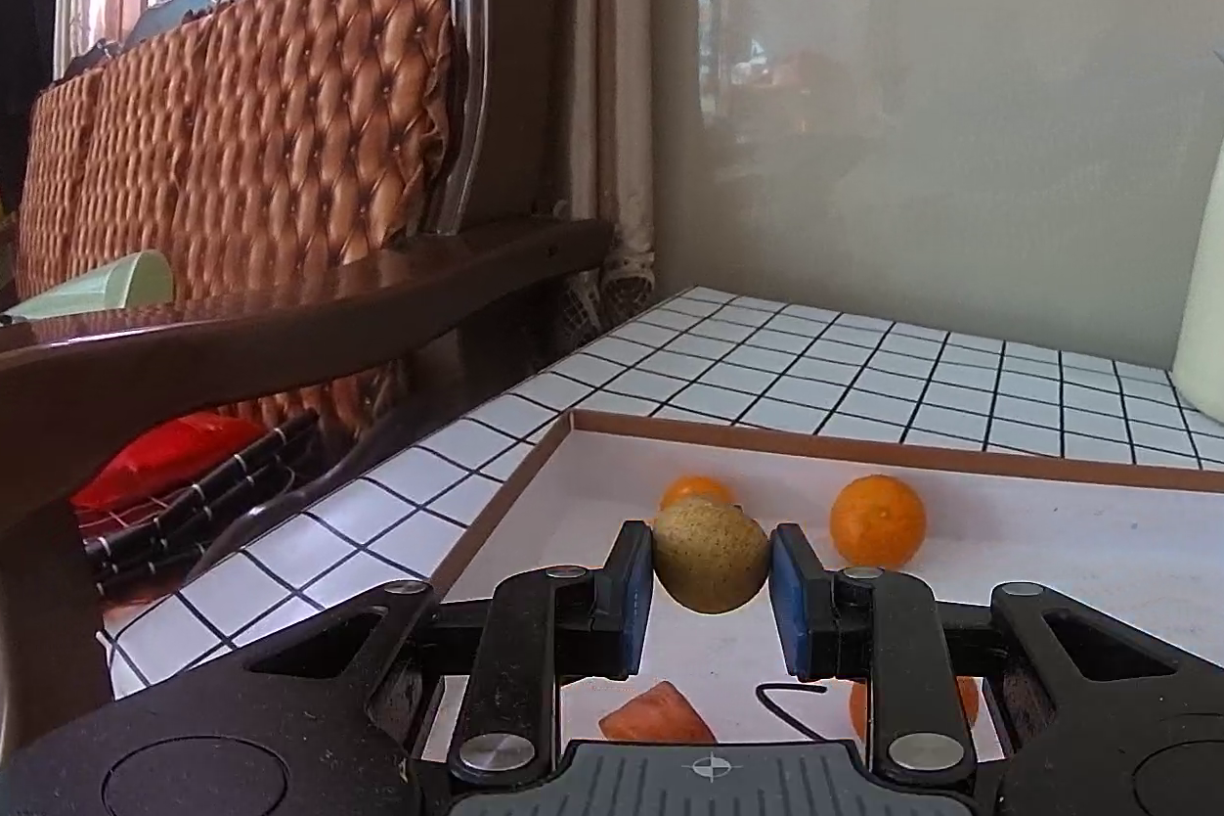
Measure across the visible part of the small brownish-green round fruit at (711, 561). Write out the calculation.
Real size ≈ 2.2 cm
Edge pixels: (711, 500), (711, 612)
Size in the image = 612 - 500 = 112 px
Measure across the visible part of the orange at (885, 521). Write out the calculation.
Real size ≈ 3.9 cm
Edge pixels: (829, 521), (925, 521)
Size in the image = 925 - 829 = 96 px
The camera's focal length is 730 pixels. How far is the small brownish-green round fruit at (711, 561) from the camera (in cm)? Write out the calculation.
Depth = focal length · real size / size in the image = 730 · 2.2 / 112 = 14.3 cm
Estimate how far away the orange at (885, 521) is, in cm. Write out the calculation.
Depth = focal length · real size / size in the image = 730 · 3.9 / 96 = 29.7 cm
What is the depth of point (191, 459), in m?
0.524
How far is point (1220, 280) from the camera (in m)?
0.407
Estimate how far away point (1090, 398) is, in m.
0.464
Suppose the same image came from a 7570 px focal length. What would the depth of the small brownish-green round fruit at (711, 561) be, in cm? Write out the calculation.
Depth = focal length · real size / size in the image = 7570 · 2.2 / 112 = 148.7 cm
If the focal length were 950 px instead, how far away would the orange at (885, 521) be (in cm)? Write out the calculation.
Depth = focal length · real size / size in the image = 950 · 3.9 / 96 = 38.6 cm
